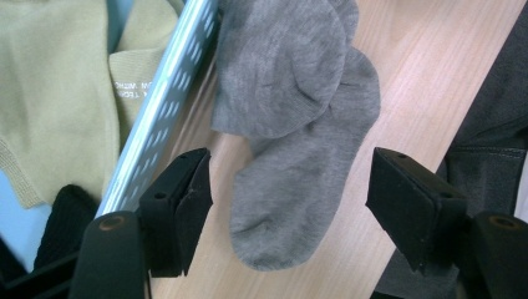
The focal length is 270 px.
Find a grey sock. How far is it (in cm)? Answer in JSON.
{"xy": [283, 37], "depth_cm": 13.6}
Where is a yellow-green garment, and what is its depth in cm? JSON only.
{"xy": [61, 72], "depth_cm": 14.1}
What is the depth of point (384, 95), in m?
0.179
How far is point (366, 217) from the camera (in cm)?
19.1
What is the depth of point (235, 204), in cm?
16.5
